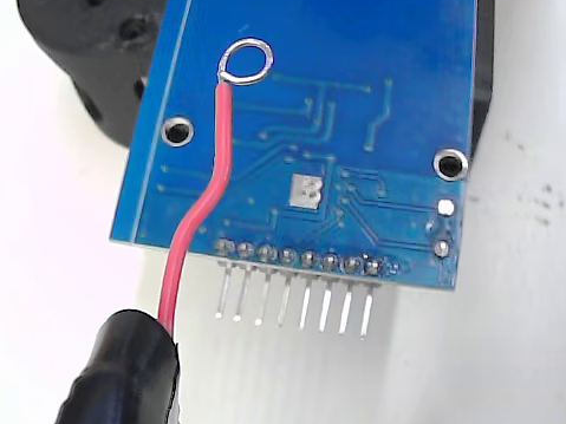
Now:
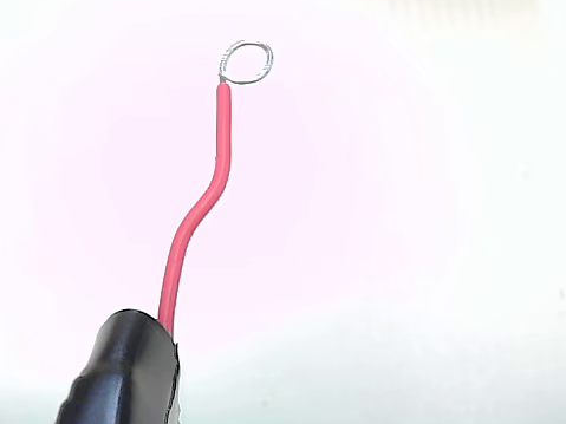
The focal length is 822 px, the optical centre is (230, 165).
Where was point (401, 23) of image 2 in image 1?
[217, 370]
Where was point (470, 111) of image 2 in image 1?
out of view
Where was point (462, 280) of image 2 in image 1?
out of view
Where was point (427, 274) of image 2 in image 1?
out of view
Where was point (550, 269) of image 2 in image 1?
out of view
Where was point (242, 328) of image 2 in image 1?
out of view
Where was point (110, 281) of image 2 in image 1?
out of view
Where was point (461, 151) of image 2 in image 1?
out of view
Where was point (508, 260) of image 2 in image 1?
out of view
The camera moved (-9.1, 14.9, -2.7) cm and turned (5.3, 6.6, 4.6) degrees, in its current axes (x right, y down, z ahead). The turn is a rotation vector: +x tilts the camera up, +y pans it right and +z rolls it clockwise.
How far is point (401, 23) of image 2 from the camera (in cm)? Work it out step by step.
In image 1: (217, 370)
Lens distortion: too large to triangulate
Depth by eye ≈ 29.0 cm
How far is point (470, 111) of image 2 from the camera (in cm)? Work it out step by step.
In image 1: out of view, so can't triangulate
Depth by eye ≈ 27.0 cm
